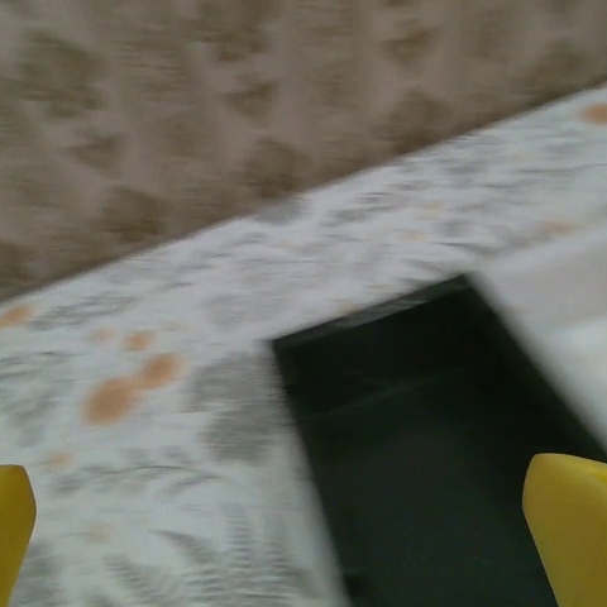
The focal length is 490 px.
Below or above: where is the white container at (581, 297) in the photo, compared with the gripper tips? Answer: above
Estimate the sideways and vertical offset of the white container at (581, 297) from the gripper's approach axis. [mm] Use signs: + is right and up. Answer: [+199, -61]
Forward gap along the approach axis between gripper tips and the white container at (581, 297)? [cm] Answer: 21.4
